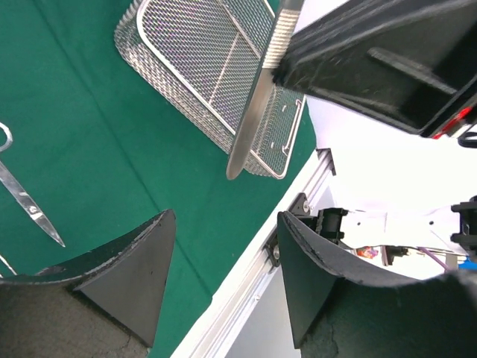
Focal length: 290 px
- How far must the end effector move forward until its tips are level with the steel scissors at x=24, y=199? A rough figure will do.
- 0.08 metres
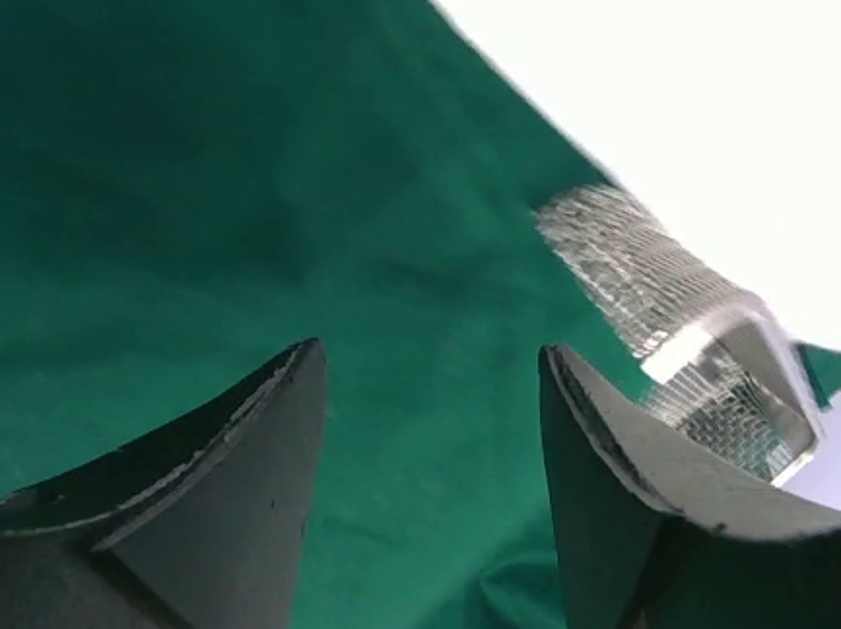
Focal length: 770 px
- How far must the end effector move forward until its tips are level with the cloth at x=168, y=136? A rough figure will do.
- 0.03 metres
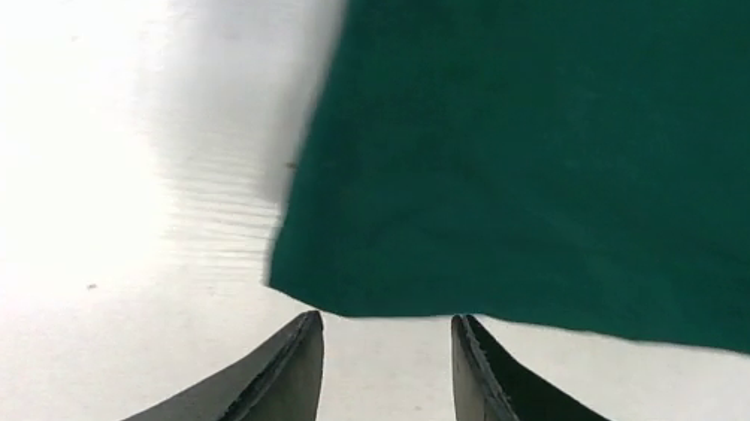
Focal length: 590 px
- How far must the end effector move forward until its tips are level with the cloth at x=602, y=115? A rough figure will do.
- 0.17 metres
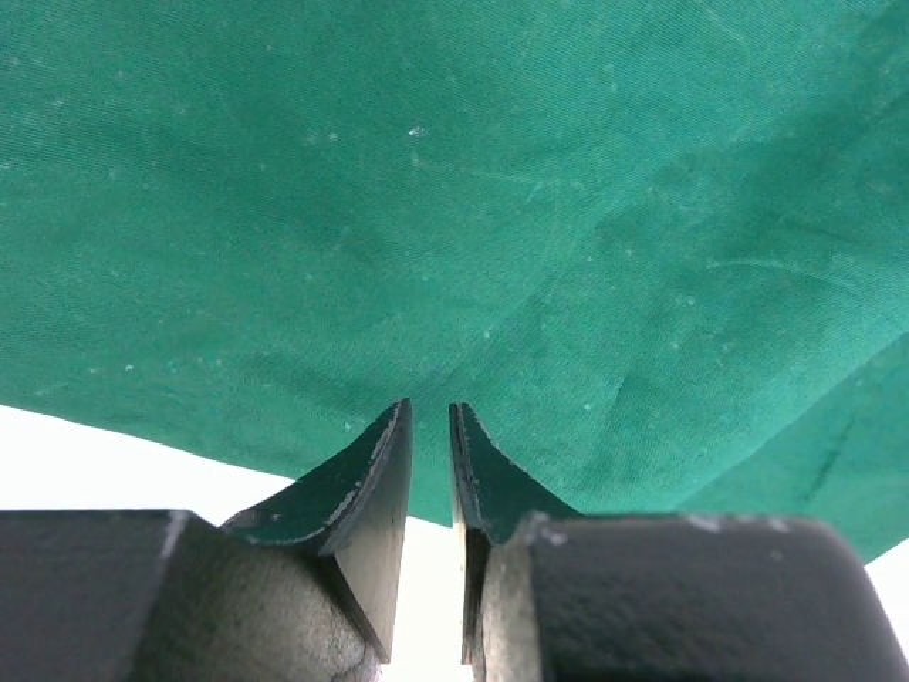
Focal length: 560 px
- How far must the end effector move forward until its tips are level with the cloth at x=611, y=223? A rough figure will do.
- 0.07 metres
